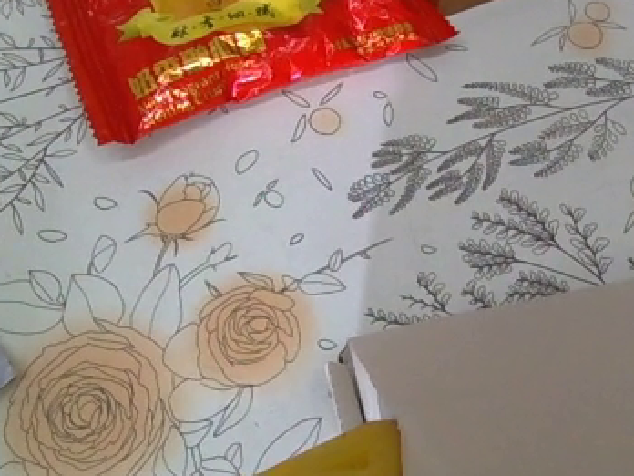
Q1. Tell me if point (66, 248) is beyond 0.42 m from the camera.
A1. No.

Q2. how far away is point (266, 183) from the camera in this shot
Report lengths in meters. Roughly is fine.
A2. Approximately 0.20 m.

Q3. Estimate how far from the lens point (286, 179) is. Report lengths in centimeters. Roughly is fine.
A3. Estimated at 20 cm.

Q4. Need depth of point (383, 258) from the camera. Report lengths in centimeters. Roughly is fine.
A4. That's 19 cm.

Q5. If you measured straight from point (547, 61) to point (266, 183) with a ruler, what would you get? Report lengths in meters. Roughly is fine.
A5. That's roughly 0.10 m.

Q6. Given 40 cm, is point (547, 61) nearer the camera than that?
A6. Yes.

